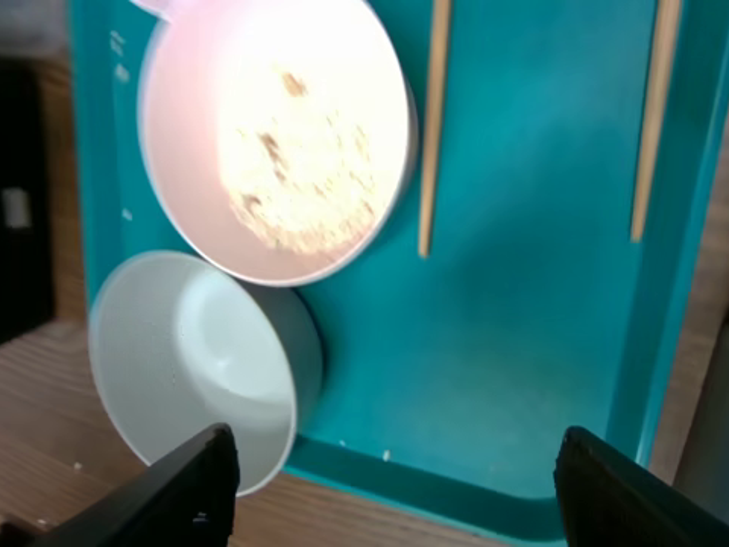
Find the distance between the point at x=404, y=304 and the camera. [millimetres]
231 millimetres

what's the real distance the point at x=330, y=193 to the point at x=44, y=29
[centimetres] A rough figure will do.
20 centimetres

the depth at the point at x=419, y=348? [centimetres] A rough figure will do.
23 centimetres

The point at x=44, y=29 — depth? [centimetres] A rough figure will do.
28 centimetres

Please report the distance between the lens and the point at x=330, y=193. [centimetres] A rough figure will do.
21 centimetres

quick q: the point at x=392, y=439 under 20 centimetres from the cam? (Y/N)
N

